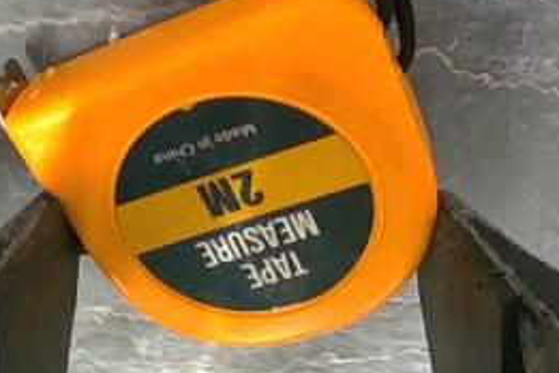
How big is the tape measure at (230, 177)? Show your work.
True size ~ 5.6 cm
Edges: (74, 226), (420, 119)
Size in the image = sqrt((420 - 74)**2 + (226 - 119)**2) = 362 px
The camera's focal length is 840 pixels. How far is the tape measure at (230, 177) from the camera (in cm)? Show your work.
Depth = focal length * true size / size in the image = 840 * 5.6 / 362 = 13.0 cm
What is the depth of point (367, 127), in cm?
12.5
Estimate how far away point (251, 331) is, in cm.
13.8
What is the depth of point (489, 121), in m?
0.15
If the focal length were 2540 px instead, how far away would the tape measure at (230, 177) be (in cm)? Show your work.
Depth = focal length * true size / size in the image = 2540 * 5.6 / 362 = 39.3 cm
